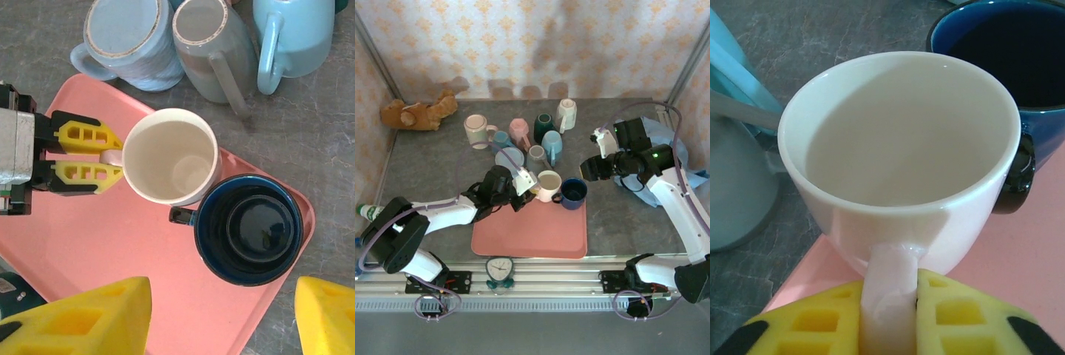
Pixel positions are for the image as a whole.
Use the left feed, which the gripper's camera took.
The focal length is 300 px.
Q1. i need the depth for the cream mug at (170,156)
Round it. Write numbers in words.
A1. thirty-one centimetres

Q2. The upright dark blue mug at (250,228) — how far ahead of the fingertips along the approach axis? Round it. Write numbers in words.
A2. nineteen centimetres

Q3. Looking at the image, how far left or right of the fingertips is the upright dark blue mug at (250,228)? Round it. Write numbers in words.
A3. three centimetres to the right

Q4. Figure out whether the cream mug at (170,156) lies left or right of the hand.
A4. left

